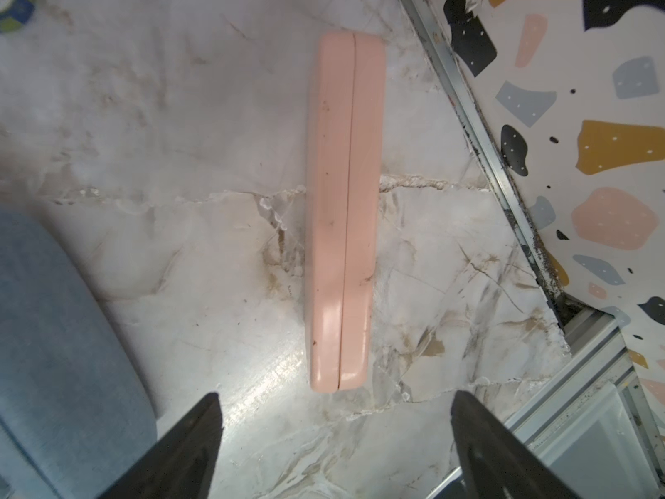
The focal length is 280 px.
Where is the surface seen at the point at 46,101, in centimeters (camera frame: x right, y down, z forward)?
(-15.2, -7.3, 15.2)

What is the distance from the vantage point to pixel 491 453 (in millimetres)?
72

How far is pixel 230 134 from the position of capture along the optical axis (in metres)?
0.173

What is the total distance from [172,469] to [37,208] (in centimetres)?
17.0

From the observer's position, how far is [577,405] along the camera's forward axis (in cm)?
28.9

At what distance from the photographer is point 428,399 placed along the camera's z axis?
247 mm

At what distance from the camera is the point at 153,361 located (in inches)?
7.48

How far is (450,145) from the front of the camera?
0.666ft

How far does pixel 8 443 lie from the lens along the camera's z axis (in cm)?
12.3

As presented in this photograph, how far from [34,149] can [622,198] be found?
1.230ft

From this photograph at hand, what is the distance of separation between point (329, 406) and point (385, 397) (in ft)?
0.160

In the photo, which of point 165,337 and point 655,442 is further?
point 655,442

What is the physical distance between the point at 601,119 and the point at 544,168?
5.9 cm

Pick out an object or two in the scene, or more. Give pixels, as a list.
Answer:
- small pink glasses case (346,216)

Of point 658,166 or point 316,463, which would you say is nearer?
point 658,166

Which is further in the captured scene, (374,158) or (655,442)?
(655,442)

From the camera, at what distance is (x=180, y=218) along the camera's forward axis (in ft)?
0.577

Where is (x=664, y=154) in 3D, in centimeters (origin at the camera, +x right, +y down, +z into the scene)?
(19.9, -5.3, 16.2)
